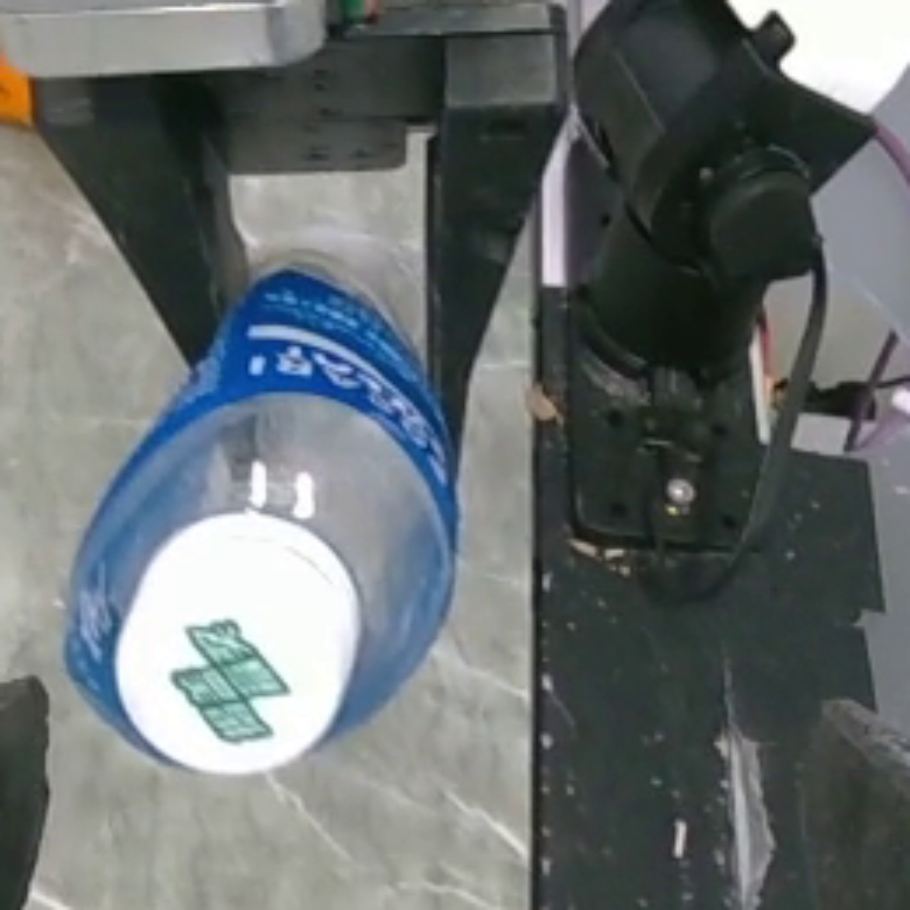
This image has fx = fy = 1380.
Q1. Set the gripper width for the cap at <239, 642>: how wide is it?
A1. 29 mm

